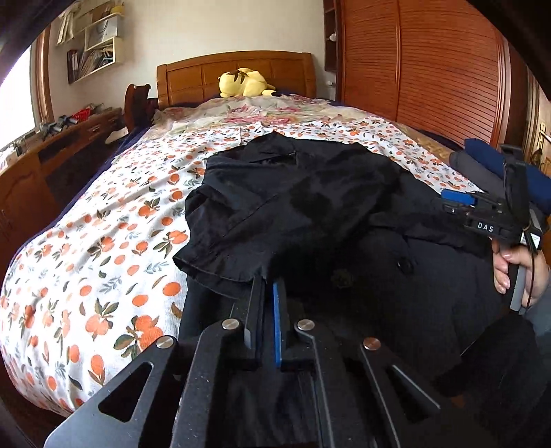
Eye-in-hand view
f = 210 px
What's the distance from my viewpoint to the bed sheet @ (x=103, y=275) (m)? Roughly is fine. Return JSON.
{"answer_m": 0.21}
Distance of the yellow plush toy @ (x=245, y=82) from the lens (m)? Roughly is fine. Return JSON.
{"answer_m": 1.29}
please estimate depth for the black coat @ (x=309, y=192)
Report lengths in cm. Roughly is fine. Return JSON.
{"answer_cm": 30}
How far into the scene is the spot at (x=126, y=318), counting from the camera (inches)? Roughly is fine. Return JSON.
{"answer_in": 6}
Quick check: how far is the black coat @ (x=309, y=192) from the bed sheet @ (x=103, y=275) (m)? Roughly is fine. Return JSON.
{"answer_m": 0.31}
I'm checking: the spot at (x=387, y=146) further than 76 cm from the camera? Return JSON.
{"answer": false}
